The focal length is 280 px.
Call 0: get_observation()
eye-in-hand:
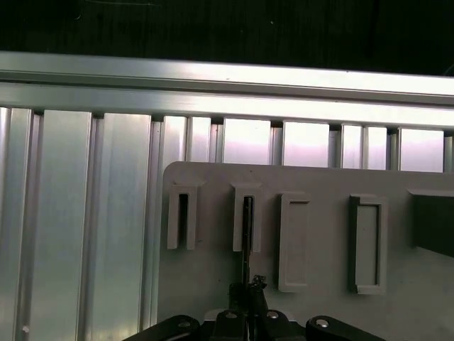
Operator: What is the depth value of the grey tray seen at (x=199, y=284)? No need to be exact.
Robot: 18 cm
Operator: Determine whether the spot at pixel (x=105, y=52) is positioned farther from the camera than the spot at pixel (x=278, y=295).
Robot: yes
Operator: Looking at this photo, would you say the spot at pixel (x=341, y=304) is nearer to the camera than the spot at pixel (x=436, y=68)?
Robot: yes
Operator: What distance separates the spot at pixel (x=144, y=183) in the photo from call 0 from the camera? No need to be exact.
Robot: 18 cm
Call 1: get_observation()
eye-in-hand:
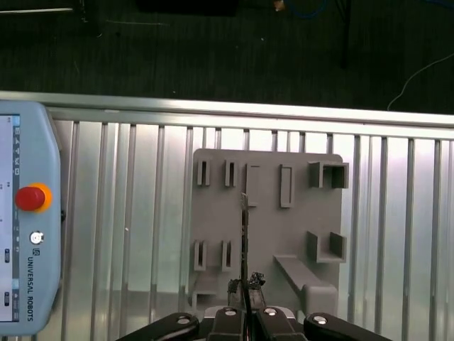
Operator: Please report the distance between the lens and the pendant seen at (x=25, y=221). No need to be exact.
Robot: 35 cm
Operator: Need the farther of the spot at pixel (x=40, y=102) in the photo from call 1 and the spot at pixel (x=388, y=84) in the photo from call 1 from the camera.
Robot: the spot at pixel (x=388, y=84) in the photo from call 1
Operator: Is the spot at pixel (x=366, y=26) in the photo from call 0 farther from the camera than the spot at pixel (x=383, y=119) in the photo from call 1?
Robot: yes
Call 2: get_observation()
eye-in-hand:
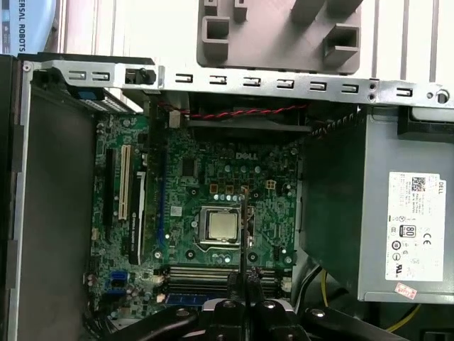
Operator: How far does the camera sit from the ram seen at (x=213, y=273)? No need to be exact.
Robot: 34 cm
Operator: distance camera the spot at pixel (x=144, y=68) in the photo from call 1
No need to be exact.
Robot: 119 cm
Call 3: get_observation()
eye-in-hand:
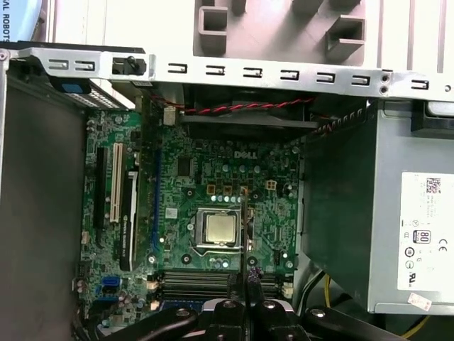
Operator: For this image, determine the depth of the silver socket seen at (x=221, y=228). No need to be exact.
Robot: 32 cm
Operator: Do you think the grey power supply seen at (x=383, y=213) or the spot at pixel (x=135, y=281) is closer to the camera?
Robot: the grey power supply seen at (x=383, y=213)
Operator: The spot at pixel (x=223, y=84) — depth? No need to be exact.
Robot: 17 cm
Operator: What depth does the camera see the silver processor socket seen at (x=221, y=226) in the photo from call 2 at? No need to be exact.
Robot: 33 cm
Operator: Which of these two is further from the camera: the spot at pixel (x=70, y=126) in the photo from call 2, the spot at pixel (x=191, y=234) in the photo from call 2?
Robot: the spot at pixel (x=191, y=234) in the photo from call 2
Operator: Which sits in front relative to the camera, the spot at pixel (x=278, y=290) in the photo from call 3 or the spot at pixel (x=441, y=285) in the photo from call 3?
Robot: the spot at pixel (x=441, y=285) in the photo from call 3
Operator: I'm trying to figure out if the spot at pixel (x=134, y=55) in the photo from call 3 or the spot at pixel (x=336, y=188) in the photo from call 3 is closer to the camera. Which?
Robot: the spot at pixel (x=134, y=55) in the photo from call 3
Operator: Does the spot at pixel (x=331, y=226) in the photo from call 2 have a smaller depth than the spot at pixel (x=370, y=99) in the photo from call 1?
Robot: yes
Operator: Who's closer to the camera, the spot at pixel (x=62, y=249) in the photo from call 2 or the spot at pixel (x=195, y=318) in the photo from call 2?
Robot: the spot at pixel (x=195, y=318) in the photo from call 2
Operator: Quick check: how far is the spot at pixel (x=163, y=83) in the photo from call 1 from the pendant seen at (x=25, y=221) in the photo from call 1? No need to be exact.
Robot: 96 cm
